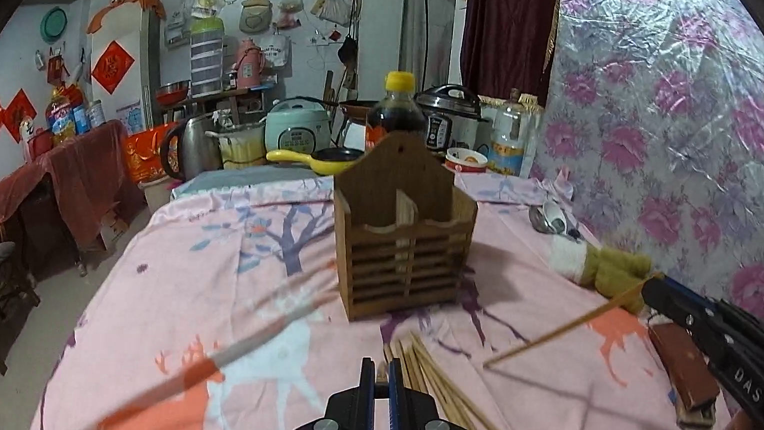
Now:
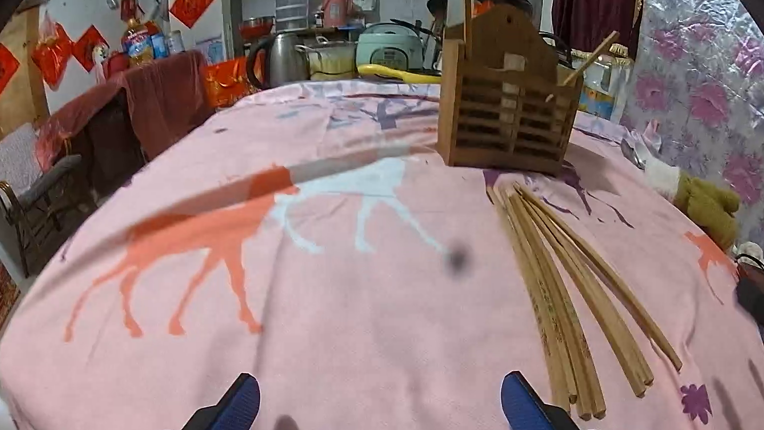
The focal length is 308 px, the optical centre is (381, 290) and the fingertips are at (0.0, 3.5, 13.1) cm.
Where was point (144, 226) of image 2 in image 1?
[110, 419]
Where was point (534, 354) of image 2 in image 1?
out of view
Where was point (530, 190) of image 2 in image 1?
[425, 338]
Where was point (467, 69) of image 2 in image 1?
[355, 237]
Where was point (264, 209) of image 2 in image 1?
[203, 404]
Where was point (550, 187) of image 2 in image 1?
[445, 323]
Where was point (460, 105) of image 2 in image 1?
[353, 271]
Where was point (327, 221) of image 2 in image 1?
[255, 417]
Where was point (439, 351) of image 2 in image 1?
out of view
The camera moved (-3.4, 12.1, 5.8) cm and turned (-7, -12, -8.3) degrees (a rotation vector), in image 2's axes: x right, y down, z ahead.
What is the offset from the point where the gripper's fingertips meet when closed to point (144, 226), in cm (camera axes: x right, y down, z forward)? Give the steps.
In image 1: (110, 419)
Lens distortion: too large to triangulate
Estimated depth ≈ 20.6 cm
Right of the camera ≈ -20.8 cm
Down from the camera ≈ -5.6 cm
Offset = (right, down, depth) - fingertips = (-20.8, -5.6, 20.6) - (0.0, 3.5, 13.1) = (-20.8, -9.1, 7.5) cm
Between the fingers? no
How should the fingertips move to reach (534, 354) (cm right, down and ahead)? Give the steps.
In image 1: out of view, so can't triangulate
Estimated depth ≈ 14.7 cm
Right of the camera ≈ 8.1 cm
Down from the camera ≈ 3.4 cm
Offset = (right, down, depth) - fingertips = (8.1, 3.4, 14.7) - (0.0, 3.5, 13.1) = (8.1, -0.1, 1.6) cm
Between the fingers? no
